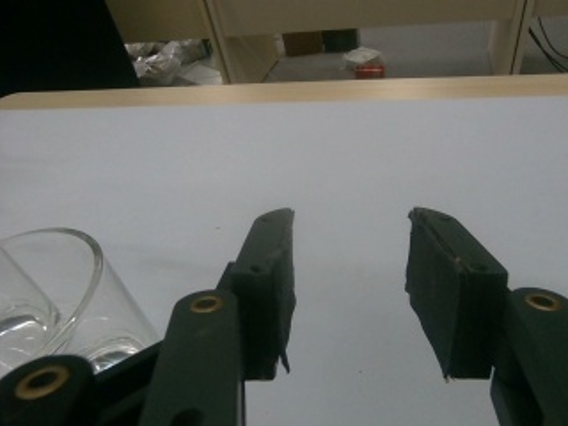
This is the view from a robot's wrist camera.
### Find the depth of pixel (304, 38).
Around 2219 mm.

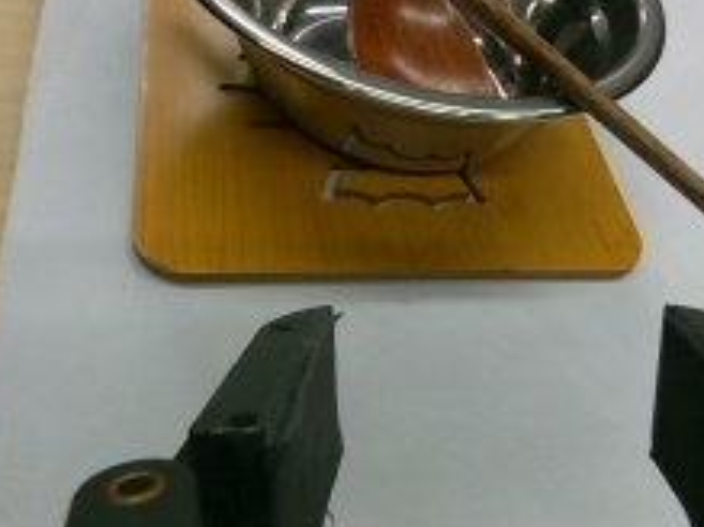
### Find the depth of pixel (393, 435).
Around 156 mm.

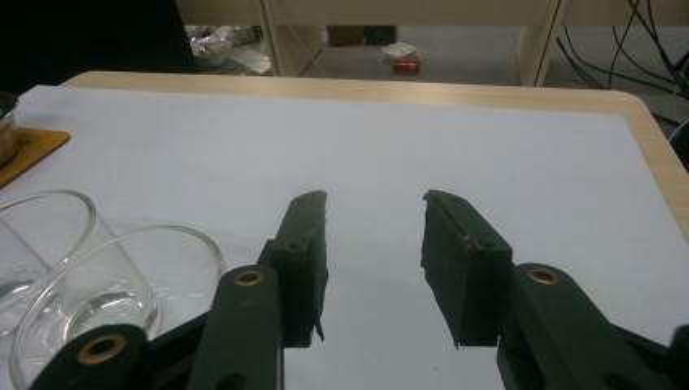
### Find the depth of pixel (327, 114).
Around 370 mm.

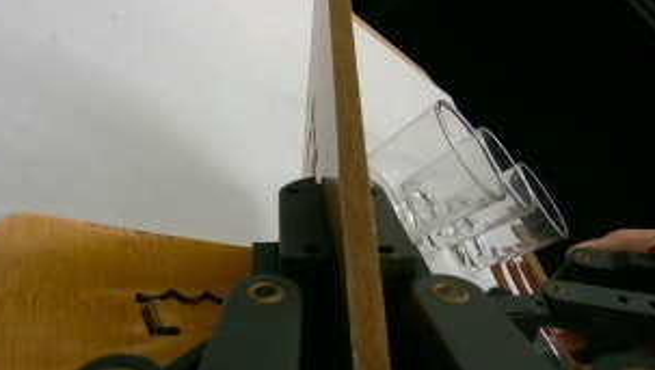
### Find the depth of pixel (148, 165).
Around 201 mm.

